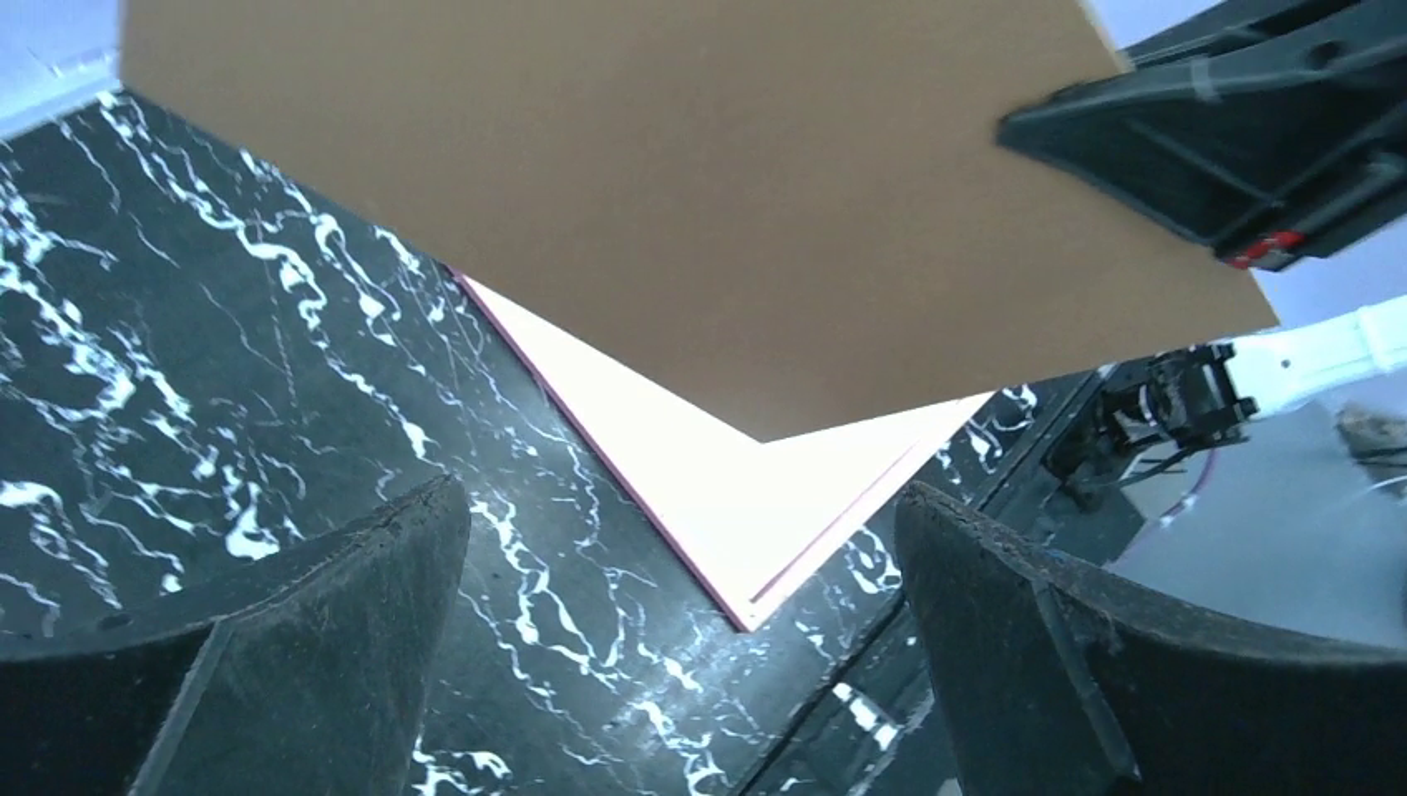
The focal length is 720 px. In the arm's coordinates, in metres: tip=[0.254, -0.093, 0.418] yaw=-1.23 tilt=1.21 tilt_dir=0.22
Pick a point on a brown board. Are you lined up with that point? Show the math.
Brown board: pixel (710, 173)
Spot straight below the gripper: (523, 596)
Offset right in the picture ≈ 0.036 m
Offset up in the picture ≈ 0.144 m
Picture right, in the arm's axes = (cos(yaw), sin(yaw)) = (cos(-1.23), sin(-1.23)) = (0.334, -0.942)
Picture up, in the arm's axes = (-sin(yaw), cos(yaw)) = (0.942, 0.334)
Move = offset right × picture right + offset up × picture up = 0.036 × (0.334, -0.942) + 0.144 × (0.942, 0.334) = (0.148, 0.014) m
Target = tip + move = (0.254, -0.093) + (0.148, 0.014) = (0.402, -0.079) m
Distance to move = √(0.148² + 0.014²) = 0.149 m
Lined up (within 0.02 m)? 0.149 ≥ 0.02, so no
